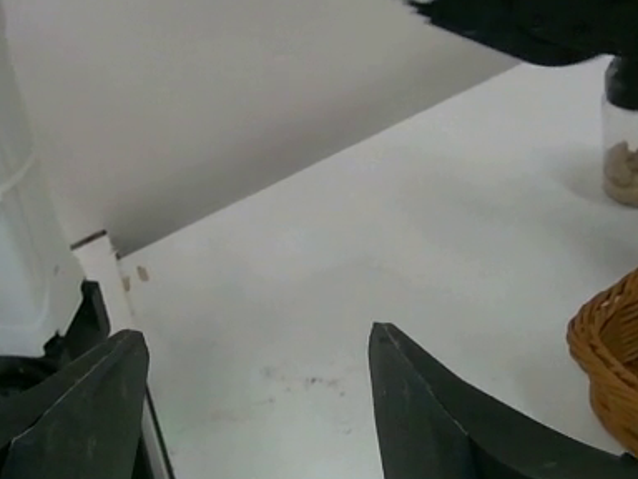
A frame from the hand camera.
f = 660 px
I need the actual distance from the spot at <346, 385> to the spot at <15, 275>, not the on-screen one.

I'd say 9.2 in.

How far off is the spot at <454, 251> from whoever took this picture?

Looks like 21.0 in.

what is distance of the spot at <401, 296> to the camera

20.1 in.

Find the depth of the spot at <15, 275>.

It's 12.6 in away.

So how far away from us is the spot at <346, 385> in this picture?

That's 17.9 in.

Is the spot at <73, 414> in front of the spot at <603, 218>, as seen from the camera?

Yep

